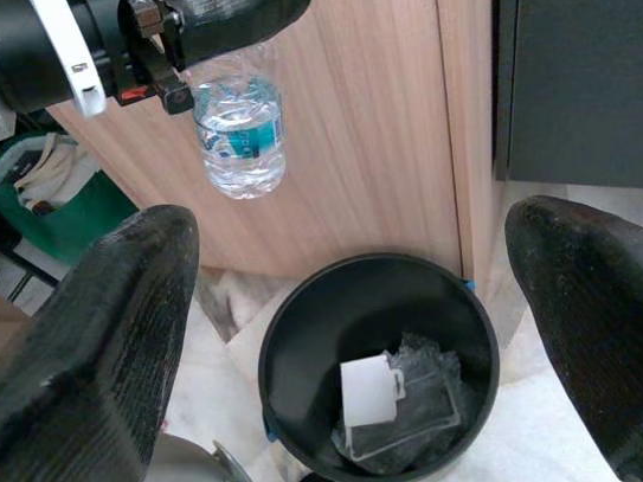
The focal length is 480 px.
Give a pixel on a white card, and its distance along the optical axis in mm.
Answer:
(370, 389), 663 mm

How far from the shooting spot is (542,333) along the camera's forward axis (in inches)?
3.60

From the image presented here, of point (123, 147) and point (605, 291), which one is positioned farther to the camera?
point (123, 147)

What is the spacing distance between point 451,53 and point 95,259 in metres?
0.383

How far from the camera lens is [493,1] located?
453 millimetres

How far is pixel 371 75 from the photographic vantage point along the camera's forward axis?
1.421 ft

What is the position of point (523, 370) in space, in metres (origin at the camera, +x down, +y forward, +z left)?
(0.179, 0.664, -0.280)

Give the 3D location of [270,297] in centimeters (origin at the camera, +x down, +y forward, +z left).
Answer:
(10.9, 92.4, 9.8)

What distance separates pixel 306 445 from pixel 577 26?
1.869 feet

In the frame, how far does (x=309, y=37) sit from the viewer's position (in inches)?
16.44

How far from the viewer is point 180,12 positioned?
182 mm

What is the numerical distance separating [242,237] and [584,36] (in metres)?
0.530

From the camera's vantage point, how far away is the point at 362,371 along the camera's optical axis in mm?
673

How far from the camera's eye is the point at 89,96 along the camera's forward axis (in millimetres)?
185

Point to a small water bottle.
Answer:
[240,134]

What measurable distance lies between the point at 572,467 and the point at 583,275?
0.665 m

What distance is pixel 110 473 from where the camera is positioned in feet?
0.217

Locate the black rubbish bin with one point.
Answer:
(302, 326)

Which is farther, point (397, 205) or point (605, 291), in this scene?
point (397, 205)

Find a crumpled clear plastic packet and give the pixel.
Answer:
(415, 403)

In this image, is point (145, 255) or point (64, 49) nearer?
point (145, 255)
